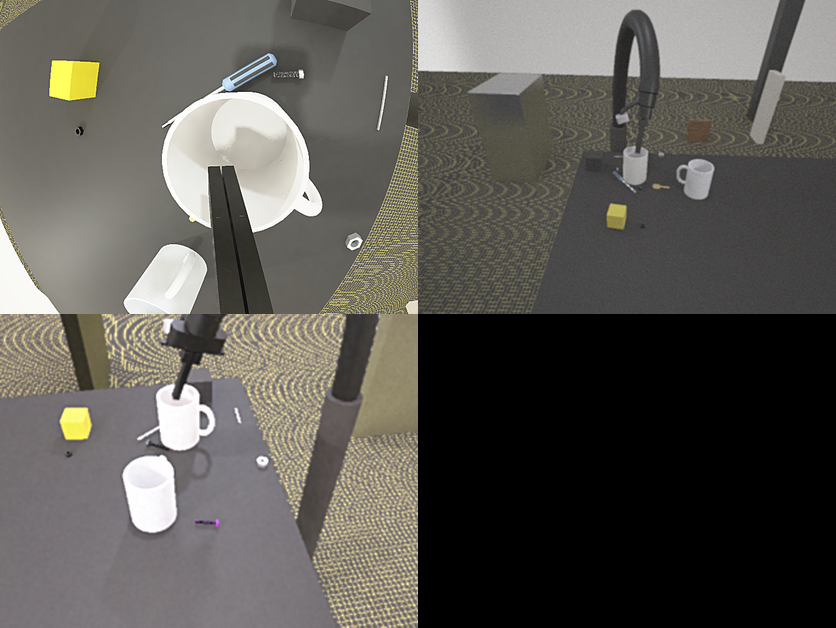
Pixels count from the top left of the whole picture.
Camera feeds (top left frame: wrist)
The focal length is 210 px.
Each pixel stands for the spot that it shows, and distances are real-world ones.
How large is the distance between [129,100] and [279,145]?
0.185m

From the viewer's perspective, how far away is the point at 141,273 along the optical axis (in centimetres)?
34.8

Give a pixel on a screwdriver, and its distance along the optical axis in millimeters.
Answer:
[242, 77], 191 millimeters

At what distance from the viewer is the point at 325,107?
191mm

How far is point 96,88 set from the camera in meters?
0.253

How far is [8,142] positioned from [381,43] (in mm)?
732

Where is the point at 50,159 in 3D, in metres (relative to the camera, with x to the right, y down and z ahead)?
(-0.302, 0.005, 0.327)

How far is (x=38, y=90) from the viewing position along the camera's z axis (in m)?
0.290

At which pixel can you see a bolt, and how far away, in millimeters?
(290, 74), 185 millimeters

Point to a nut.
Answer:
(354,243)

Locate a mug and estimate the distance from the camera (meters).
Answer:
[244,148], 0.222 meters

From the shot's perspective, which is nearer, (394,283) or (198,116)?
(198,116)

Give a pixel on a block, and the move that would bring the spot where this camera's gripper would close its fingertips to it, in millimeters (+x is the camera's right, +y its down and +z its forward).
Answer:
[73, 79], offset (-170, -105, 89)

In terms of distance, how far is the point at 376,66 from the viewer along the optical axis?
16.0 centimetres

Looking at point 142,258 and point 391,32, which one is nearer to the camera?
point 391,32

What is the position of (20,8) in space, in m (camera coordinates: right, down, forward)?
(-1.921, -1.502, 1.164)

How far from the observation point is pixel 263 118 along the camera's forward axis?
207mm

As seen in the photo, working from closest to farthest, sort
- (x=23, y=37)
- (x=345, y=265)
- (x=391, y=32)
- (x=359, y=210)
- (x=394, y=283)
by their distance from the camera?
(x=391, y=32) → (x=359, y=210) → (x=345, y=265) → (x=23, y=37) → (x=394, y=283)

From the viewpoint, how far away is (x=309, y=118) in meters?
0.198

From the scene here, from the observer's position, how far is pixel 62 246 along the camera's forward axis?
41.9cm

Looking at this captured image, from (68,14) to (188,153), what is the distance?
1.012ft

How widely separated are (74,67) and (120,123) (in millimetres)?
95
